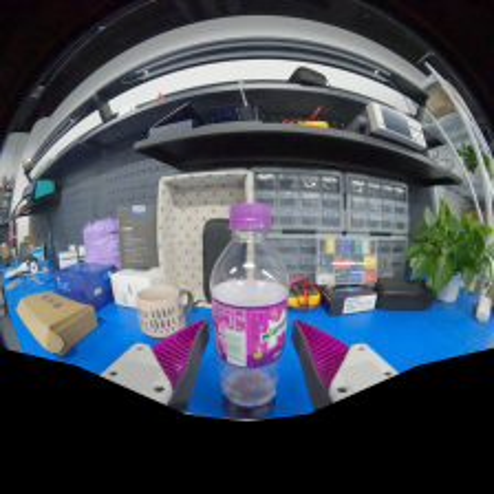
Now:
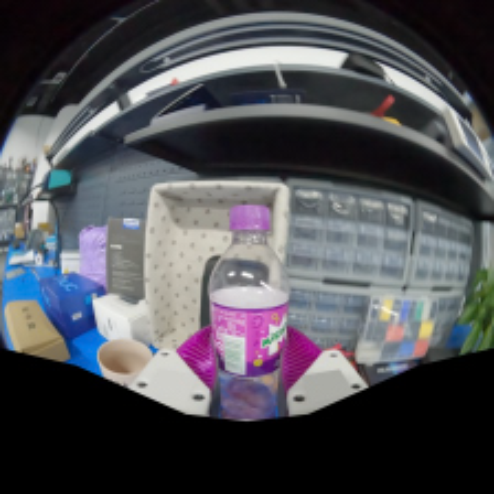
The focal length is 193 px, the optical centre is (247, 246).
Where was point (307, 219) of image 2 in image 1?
[266, 192]
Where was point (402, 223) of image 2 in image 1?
[334, 189]
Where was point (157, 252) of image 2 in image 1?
[165, 225]
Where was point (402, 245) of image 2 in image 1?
[336, 203]
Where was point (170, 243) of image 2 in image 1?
[172, 220]
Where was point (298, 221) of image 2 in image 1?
[260, 194]
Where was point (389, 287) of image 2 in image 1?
[331, 233]
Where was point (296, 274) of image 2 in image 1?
hidden
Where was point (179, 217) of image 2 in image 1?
[177, 200]
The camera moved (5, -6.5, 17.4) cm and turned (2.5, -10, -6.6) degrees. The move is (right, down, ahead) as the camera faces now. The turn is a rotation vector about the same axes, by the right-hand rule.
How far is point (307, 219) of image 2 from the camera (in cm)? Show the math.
In image 1: (266, 192)
Lens distortion: small
Without the rotation = (266, 192) rotated by (-2.5, 10, 6.6) degrees = (306, 204)
Shift in y = 204 − 219 = -15 px
Pixels from centre = 204 − 246 = -42 px
Depth = (focal length × move down − pixels from centre × move ahead) ÷ shift = (193 × (-6.5) − (-42) × 17.4) ÷ (-15) = (-1254.5 − (-730.8)) ÷ (-15) = -523.7 ÷ (-15) = 34.9 cm
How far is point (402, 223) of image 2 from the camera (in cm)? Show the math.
In image 1: (334, 189)
Lens distortion: too large to triangulate
Depth ≈ 28.2 cm
